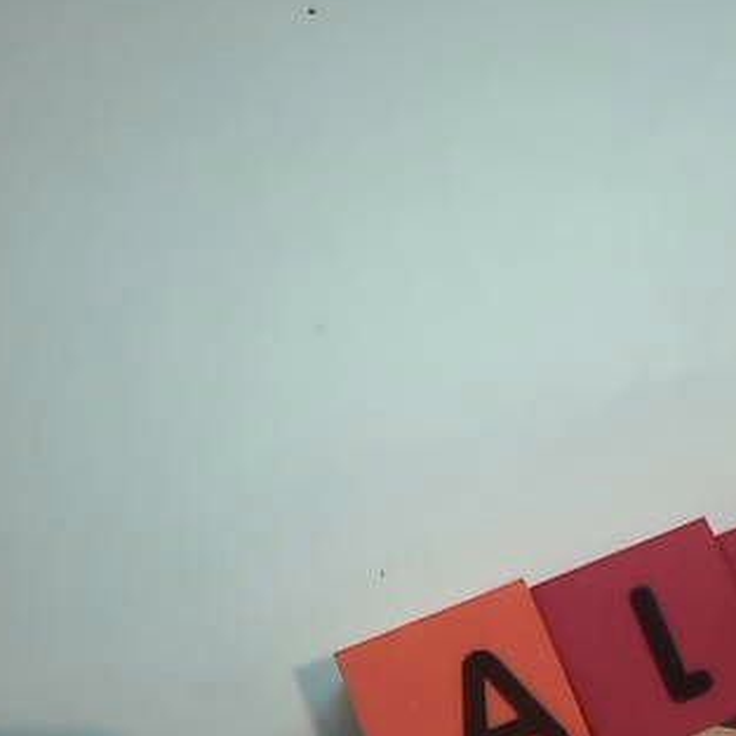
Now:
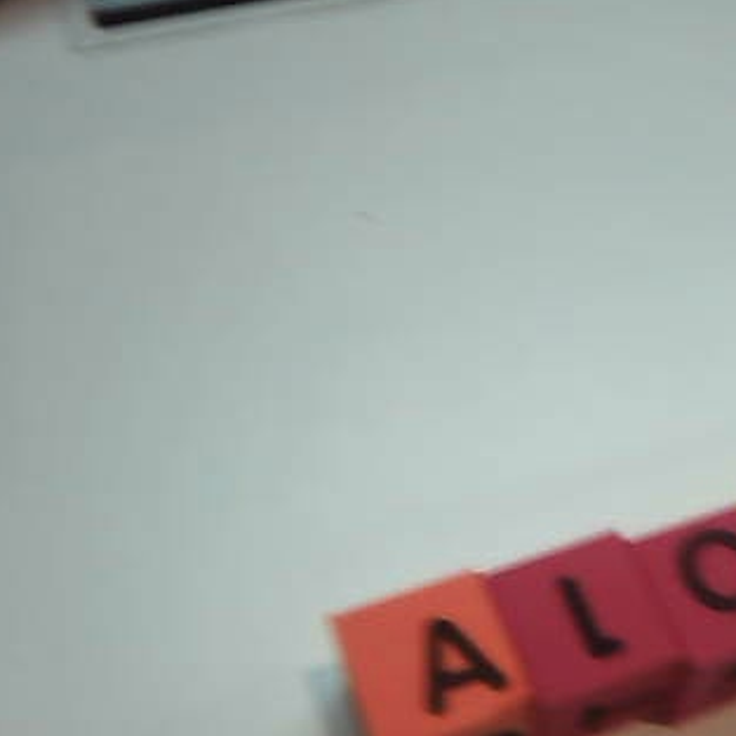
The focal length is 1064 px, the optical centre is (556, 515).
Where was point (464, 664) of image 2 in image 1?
[509, 712]
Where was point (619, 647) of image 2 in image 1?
[703, 684]
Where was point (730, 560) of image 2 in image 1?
out of view
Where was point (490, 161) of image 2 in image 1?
out of view
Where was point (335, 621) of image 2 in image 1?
[344, 659]
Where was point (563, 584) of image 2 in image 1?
[634, 597]
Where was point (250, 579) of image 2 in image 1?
[219, 537]
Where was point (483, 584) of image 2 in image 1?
[533, 600]
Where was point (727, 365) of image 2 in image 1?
out of view
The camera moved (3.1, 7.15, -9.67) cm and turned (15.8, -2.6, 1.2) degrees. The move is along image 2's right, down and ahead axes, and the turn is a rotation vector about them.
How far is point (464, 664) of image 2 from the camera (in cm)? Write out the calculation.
Match in image 1: (509, 712)
Lens distortion: small
With the camera's turn undone = (509, 712) rotated by (-15.8, 2.6, -1.2) degrees = (563, 1041)
Shift in y = 1041 - 664 = 377 px
Pixels from centre = 1041 - 515 = 526 px
Depth = (focal length * move down - pixels from centre * move ahead) / shift = (1064 * 7.15 - 526 * (-9.67)) / 377 = (7607.6 - (-5086.42)) / 377 = 12694.02 / 377 = 33.7 cm
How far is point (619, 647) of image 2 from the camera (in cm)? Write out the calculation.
Match in image 1: (703, 684)
Lens distortion: small
With the camera's turn undone = (703, 684) rotated by (-15.8, 2.6, -1.2) degrees = (775, 1006)
Shift in y = 1006 - 647 = 359 px
Pixels from centre = 1006 - 515 = 491 px
Depth = (focal length * move down - pixels from centre * move ahead) / shift = (1064 * 7.15 - 491 * (-9.67)) / 359 = (7607.6 - (-4747.97)) / 359 = 12355.57 / 359 = 34.4 cm
